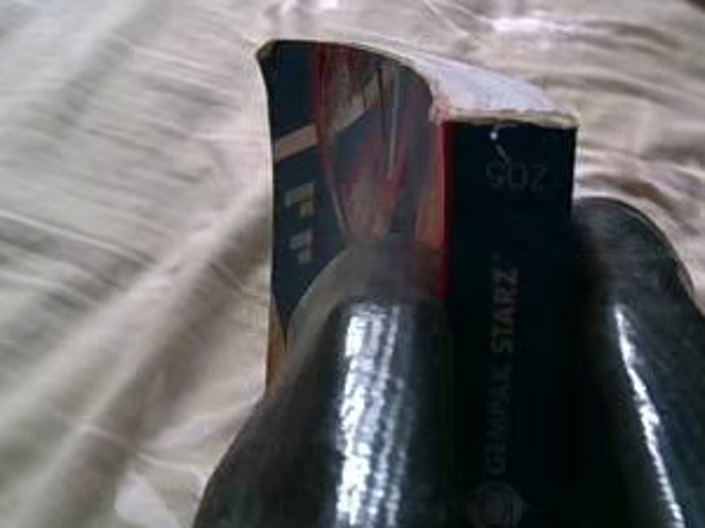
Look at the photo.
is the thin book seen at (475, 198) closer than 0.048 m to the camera No
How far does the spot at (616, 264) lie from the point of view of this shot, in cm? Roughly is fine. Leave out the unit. 8
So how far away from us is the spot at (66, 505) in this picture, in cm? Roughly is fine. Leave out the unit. 37
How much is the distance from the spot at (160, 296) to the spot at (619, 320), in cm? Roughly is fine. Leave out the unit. 38
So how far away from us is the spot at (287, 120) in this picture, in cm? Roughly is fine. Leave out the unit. 20
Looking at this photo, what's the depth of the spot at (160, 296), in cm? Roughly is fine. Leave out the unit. 44
